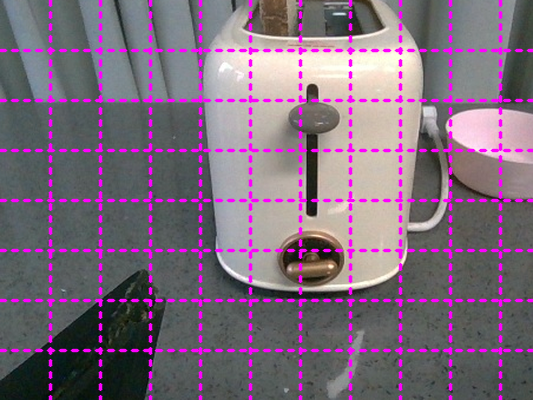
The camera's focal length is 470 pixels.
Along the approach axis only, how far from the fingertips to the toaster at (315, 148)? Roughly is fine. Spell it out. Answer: Thirteen centimetres
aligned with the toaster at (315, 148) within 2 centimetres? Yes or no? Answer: No
